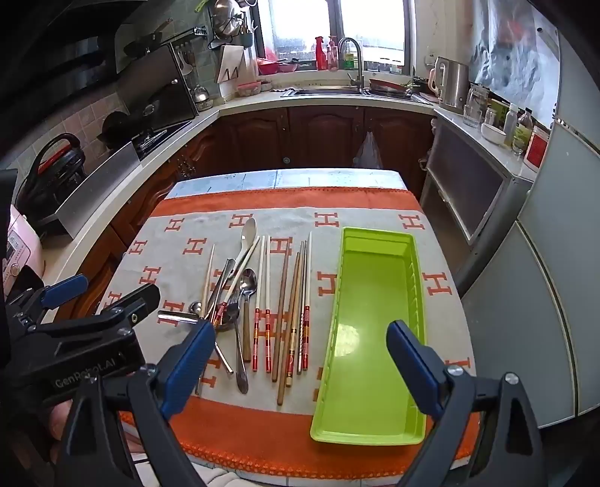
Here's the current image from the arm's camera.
1. For this image, determine the depth of the spot at x=216, y=87. Give it in mm. A rough figure will do. Reply in plain English.
The depth of the spot at x=216, y=87 is 949 mm.
2. The spot at x=235, y=309 is how far from the camera, in mm? A rough figure will do. Reply in plain English.
Measured from the camera, the spot at x=235, y=309 is 308 mm away.
3. Where along the depth axis is the spot at x=303, y=290, counting from the camera, in mm? A rough figure will do. Reply in plain English.
In camera coordinates, the spot at x=303, y=290 has a depth of 337 mm.
4. Find the depth of the spot at x=243, y=64. Give it in mm. A rough figure will do. Reply in plain English.
The spot at x=243, y=64 has a depth from the camera of 1025 mm.
5. Distance between the spot at x=190, y=109 and the spot at x=303, y=290 please
Give it in mm. A rough figure will do. Reply in plain English.
The vector from the spot at x=190, y=109 to the spot at x=303, y=290 has a length of 1059 mm.
6. Which object lies further away from the lens, the spot at x=190, y=109 or the spot at x=365, y=419? Reply in plain English.
For the spot at x=190, y=109 versus the spot at x=365, y=419, the deeper object is the spot at x=190, y=109.
